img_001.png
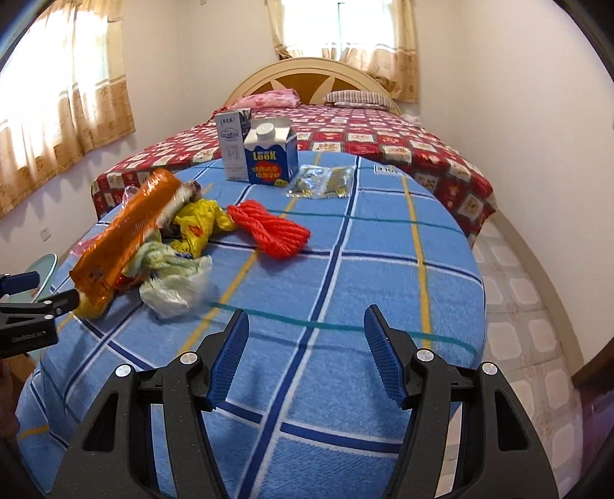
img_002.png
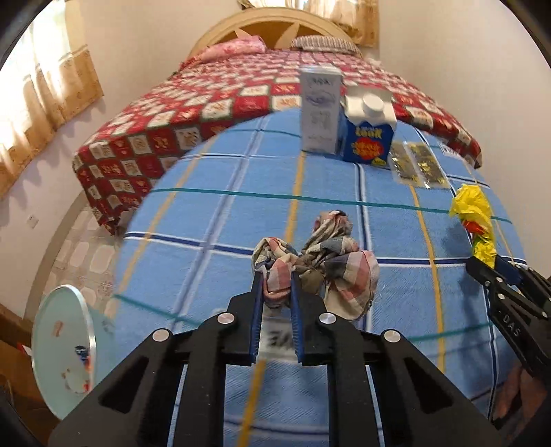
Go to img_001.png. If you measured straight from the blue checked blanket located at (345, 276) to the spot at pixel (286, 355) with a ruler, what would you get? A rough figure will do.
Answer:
0.1m
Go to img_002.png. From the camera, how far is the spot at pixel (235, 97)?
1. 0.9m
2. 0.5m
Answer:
2
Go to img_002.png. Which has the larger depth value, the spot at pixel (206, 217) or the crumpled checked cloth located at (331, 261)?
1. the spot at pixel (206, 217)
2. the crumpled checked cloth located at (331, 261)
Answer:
1
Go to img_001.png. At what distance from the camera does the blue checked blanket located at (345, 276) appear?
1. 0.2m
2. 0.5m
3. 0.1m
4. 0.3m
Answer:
1
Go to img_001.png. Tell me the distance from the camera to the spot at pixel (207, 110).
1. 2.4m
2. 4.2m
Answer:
1
